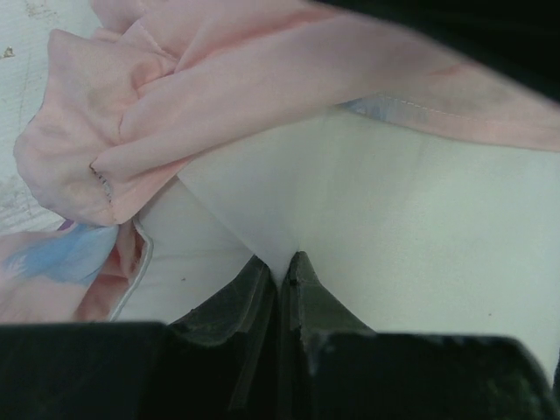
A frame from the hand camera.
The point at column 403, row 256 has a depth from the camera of 0.159 m.
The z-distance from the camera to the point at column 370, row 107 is 0.152 m.
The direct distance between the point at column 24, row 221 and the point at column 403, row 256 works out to 0.261 m.
